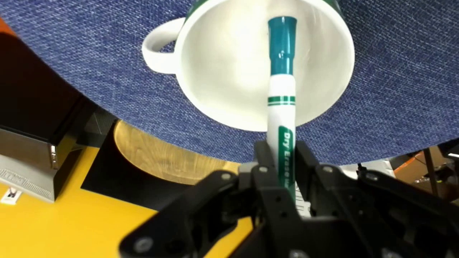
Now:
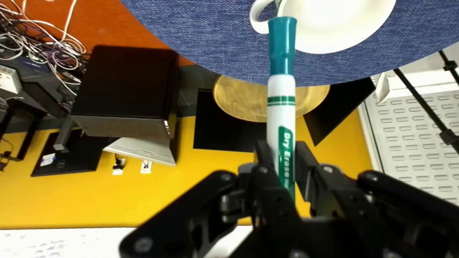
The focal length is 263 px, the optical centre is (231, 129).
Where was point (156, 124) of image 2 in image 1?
[40, 147]
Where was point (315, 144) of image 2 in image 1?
hidden
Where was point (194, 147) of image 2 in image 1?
[82, 187]
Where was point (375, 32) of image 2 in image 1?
[309, 122]
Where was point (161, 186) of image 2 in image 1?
[23, 227]
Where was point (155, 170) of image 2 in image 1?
[23, 202]
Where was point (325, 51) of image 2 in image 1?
[242, 126]
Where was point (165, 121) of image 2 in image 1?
[52, 146]
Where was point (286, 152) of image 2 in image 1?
moved
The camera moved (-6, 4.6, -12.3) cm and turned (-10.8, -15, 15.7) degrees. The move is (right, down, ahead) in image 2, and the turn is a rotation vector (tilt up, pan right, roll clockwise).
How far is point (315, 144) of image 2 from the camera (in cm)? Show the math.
Match in image 1: hidden, so can't triangulate
Depth by eye ~ 153.6 cm
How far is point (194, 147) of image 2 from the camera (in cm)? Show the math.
Match in image 1: (82, 187)
Lens distortion: small
Without the rotation = (82, 187) rotated by (10.8, 15, -15.7) degrees = (177, 158)
Shift in x = 177 - 194 = -17 px
Pixels from centre = 177 - 231 = -54 px
Depth = (focal length * move right - pixels from centre * move ahead) / shift = (263 * (-6) - (-54) * (-12.3)) / (-17) = (-1578 - 664.2) / (-17) = -2242.2 / (-17) = 131.9 cm
